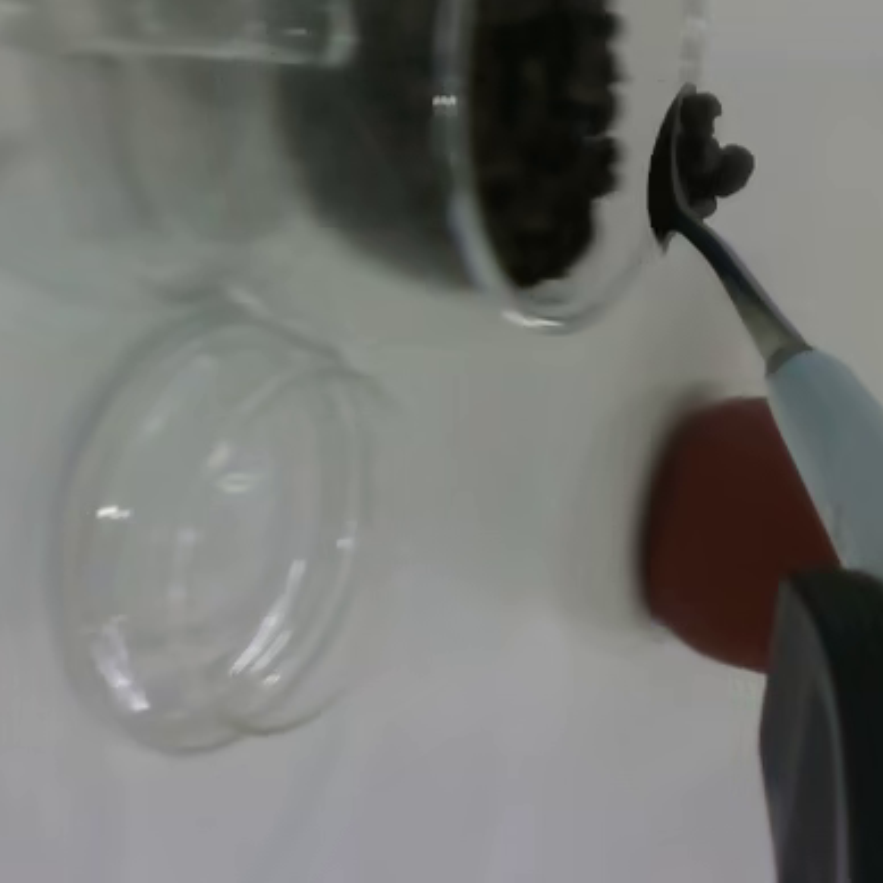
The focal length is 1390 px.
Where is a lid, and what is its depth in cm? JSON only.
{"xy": [219, 508], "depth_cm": 29.0}
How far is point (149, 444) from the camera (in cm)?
27.0
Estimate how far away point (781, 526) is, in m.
0.438
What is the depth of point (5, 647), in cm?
24.9
